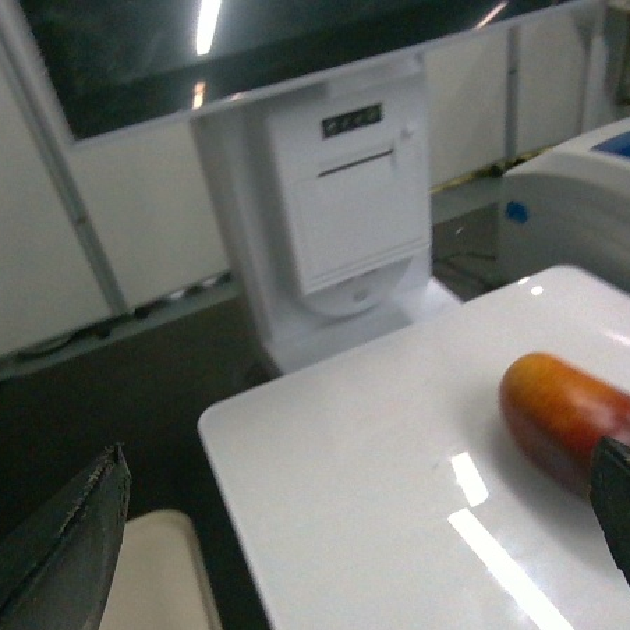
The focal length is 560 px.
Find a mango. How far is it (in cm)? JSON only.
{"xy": [577, 416], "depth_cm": 30.0}
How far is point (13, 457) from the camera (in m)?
0.552
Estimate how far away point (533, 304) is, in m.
0.467
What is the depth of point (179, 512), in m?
0.449
